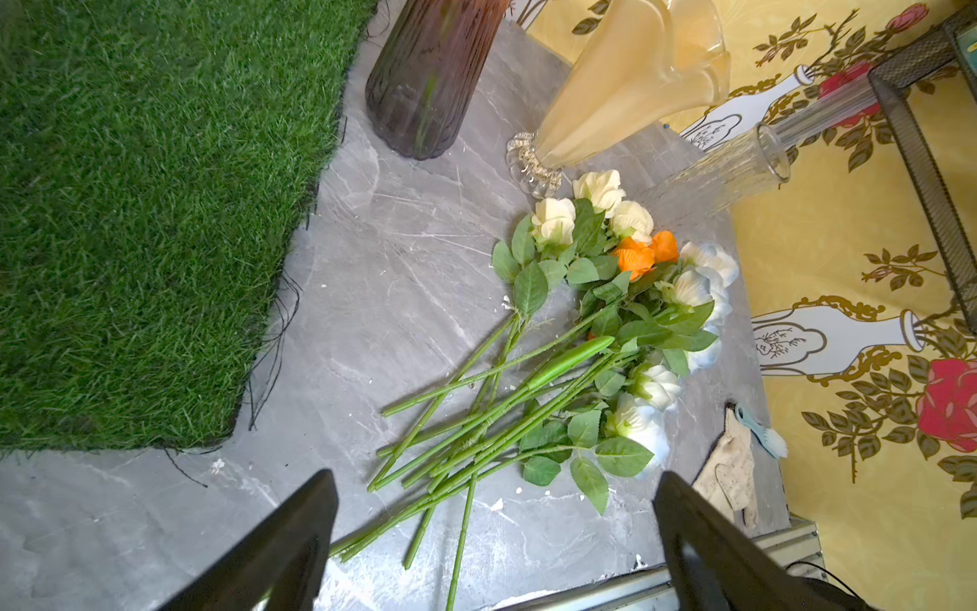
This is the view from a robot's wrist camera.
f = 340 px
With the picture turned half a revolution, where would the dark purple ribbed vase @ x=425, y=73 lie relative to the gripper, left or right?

right

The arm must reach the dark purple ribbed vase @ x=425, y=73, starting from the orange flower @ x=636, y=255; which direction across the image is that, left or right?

left

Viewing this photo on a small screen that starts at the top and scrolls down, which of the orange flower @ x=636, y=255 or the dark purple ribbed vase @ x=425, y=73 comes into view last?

the orange flower

